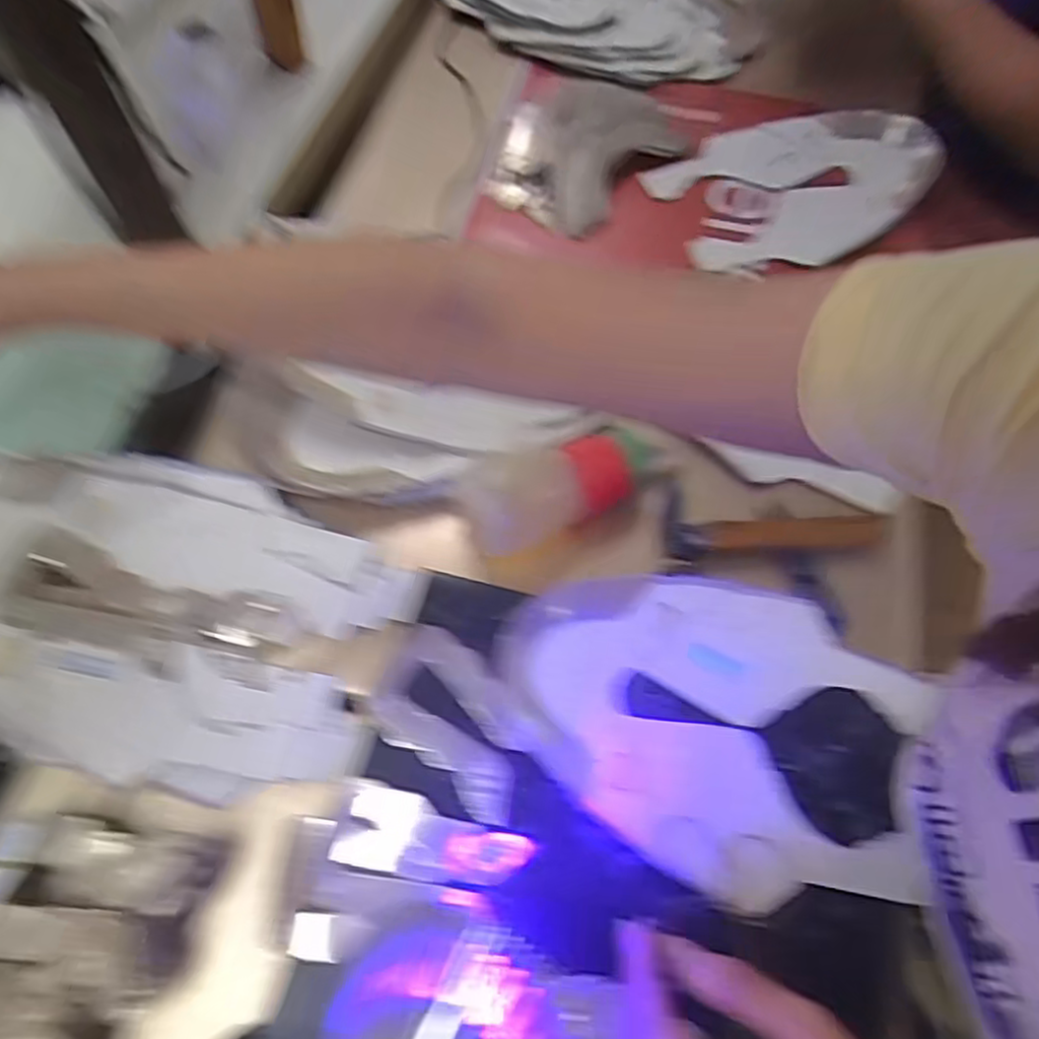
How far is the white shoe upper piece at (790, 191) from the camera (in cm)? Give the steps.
Endpoints: (646, 193), (941, 141)
Actual span ≈ 27.8 cm
Span in pixels = √((941 − 646)² + (193 − 141)²) = 300 px
Focal length ≈ 710 px
Distance from the camera = focal length × actual span / span in pixels = 710 × 27.8 / 300 = 65.8 cm
